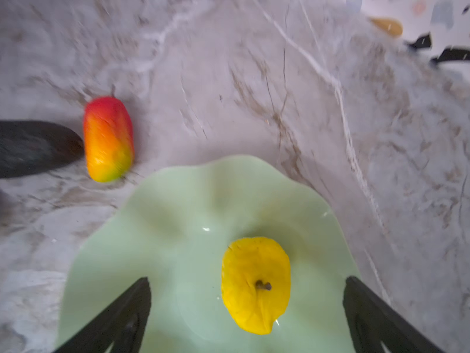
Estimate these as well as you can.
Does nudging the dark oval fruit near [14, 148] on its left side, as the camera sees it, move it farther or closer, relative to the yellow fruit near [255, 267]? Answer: Closer
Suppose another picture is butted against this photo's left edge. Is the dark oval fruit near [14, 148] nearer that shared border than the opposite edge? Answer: Yes
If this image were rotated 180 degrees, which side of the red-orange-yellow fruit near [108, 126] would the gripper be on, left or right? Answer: Left
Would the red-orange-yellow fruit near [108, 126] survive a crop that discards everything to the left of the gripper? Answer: No
